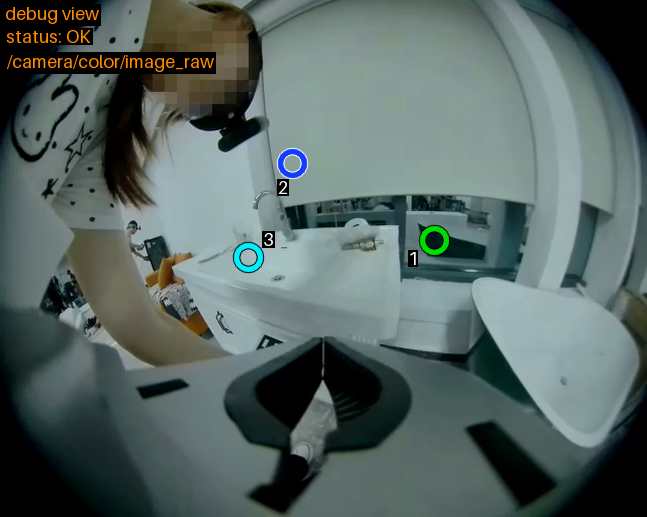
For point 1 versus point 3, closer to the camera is point 3.
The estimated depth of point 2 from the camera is 84.5 centimeters.
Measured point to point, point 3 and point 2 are 63.3 centimeters apart.
